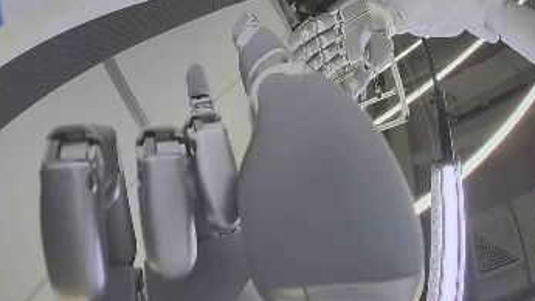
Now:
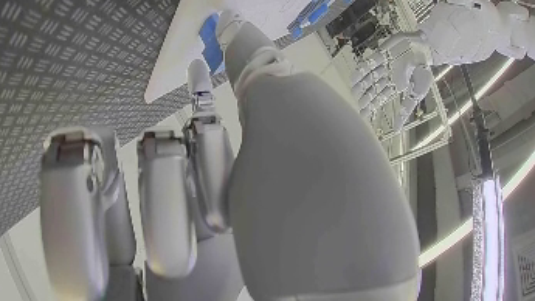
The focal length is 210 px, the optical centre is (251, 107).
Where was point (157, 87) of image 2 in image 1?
out of view
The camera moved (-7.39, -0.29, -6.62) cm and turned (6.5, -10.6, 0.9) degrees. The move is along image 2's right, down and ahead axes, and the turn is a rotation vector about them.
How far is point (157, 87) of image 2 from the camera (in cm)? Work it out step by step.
In image 1: out of view, so can't triangulate
Estimated depth ≈ 16.3 cm
